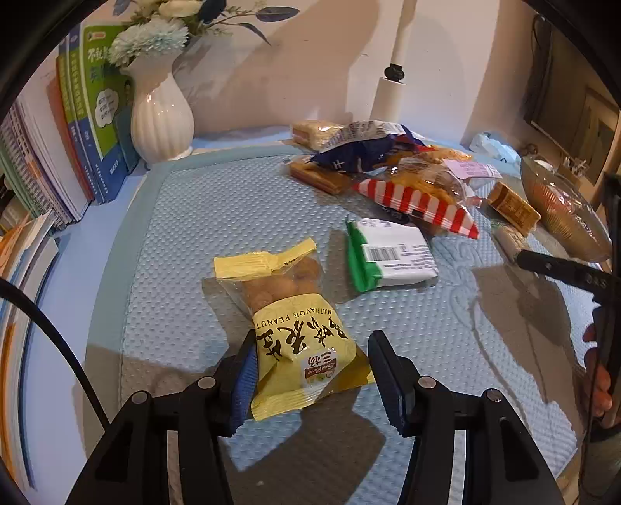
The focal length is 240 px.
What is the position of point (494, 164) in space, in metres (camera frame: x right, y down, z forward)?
(0.387, -0.234, 0.355)

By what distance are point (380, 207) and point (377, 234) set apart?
0.224ft

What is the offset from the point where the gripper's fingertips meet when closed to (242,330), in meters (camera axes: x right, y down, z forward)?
(-0.041, -0.002, 0.004)

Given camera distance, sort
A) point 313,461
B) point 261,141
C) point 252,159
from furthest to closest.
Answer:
point 261,141 > point 252,159 > point 313,461

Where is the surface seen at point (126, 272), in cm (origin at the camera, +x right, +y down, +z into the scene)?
(-14.7, -0.2, 14.8)

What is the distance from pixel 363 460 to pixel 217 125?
0.486 metres

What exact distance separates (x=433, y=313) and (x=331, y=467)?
11.9 centimetres

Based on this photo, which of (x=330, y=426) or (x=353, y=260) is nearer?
(x=330, y=426)

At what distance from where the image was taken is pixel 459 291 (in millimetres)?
166

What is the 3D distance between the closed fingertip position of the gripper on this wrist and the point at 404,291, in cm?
7.7

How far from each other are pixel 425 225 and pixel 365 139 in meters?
0.090

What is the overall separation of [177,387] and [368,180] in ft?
0.669

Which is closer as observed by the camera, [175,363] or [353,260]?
[175,363]

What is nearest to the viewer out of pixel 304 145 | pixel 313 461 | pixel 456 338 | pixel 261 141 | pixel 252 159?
pixel 313 461

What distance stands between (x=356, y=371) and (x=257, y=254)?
0.085 m

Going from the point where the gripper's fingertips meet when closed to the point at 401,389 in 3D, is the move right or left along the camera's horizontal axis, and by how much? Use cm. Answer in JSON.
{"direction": "right", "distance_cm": 3.1}

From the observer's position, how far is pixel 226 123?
349 mm

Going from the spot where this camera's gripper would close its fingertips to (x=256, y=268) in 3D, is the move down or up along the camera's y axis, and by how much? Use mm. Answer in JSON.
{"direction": "up", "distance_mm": 39}

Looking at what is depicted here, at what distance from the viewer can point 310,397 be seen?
103 millimetres

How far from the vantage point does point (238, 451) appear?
0.094m

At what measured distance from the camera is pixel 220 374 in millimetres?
78

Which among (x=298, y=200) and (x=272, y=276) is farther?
(x=298, y=200)

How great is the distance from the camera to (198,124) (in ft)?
1.095

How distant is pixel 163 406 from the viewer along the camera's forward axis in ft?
0.208

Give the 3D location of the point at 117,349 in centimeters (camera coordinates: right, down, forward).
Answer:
(-12.9, 4.9, 11.4)

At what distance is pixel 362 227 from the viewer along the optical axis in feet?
0.538

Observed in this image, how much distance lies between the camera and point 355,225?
0.541 feet
